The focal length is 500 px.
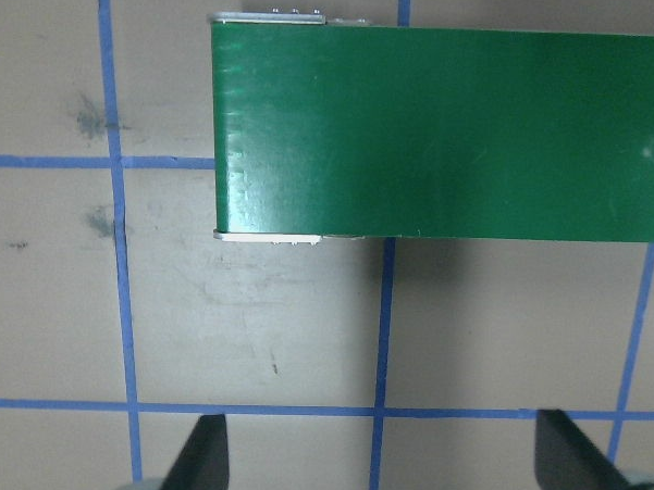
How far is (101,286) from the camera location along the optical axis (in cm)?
46.7

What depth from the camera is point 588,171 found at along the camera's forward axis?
1.188ft

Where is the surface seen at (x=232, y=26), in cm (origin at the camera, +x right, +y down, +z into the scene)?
(-6.5, -14.9, 34.3)

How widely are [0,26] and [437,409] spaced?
514mm

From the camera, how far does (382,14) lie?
0.407 meters

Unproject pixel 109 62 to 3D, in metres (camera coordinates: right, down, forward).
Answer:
(-0.180, -0.152, 0.419)

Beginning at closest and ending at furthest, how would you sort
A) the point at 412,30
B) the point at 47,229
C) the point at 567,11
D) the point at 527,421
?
the point at 412,30, the point at 567,11, the point at 47,229, the point at 527,421

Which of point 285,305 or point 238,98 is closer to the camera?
point 238,98

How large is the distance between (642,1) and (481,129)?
19.5cm

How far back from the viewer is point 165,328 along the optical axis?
0.477m

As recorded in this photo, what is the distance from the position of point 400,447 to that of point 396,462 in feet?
0.059

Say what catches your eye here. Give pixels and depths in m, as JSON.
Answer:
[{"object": "belt", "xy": [444, 132], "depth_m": 0.358}]

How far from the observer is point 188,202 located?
0.447 metres

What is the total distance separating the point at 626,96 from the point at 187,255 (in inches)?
14.74

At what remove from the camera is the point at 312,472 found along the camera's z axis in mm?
514

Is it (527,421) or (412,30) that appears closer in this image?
(412,30)

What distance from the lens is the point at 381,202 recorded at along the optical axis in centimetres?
37.0

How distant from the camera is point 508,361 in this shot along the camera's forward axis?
48.1 centimetres
